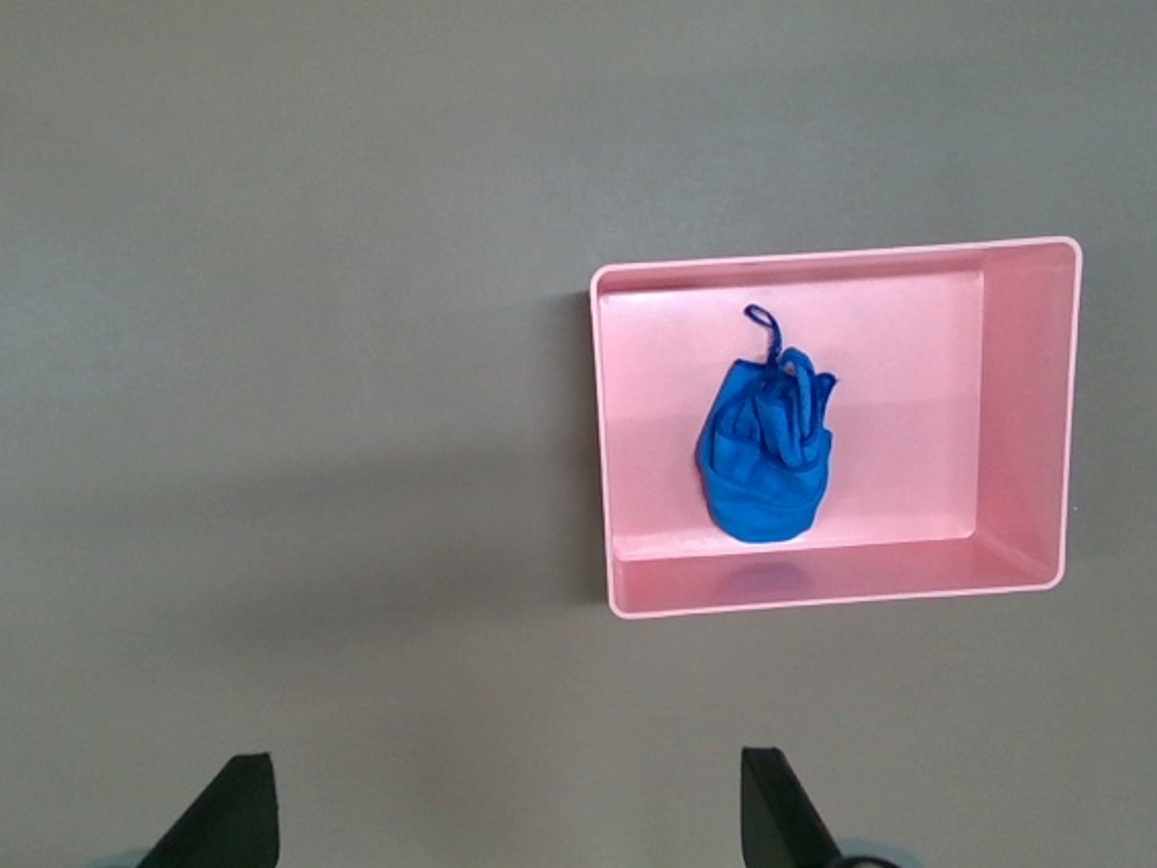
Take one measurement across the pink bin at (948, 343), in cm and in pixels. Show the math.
Real span ≈ 33.1 cm
Edge pixels: (601, 443), (1069, 413)
Span in pixels = √((1069 − 601)² + (443 − 413)²) = 469 px
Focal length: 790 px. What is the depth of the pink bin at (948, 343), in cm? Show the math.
Distance = focal length × real span ÷ span in pixels = 790 × 33.1 ÷ 469 = 55.8 cm
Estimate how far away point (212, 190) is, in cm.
58.8
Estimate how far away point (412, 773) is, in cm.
68.3
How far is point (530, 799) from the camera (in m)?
0.687
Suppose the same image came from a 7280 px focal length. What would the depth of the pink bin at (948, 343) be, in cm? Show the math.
Distance = focal length × real span ÷ span in pixels = 7280 × 33.1 ÷ 469 = 513.8 cm
